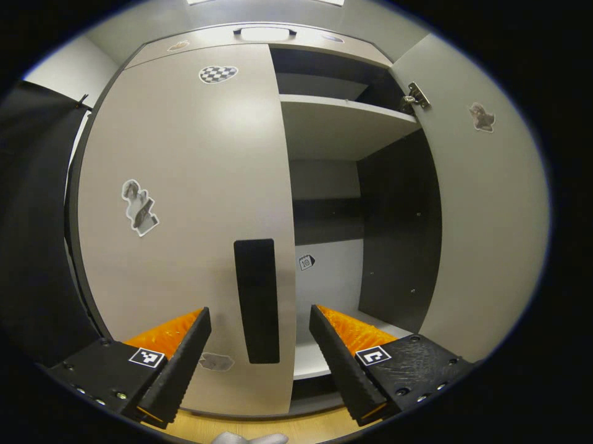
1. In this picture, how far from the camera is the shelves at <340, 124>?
approximately 27.8 centimeters
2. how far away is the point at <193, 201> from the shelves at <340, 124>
approximately 25.9 centimeters
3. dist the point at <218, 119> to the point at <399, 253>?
approximately 40.0 centimeters
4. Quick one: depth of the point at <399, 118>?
approximately 24.2 centimeters
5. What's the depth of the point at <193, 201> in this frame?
approximately 15.2 centimeters
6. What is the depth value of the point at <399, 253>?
approximately 36.6 centimeters
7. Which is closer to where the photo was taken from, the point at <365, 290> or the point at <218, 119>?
the point at <218, 119>
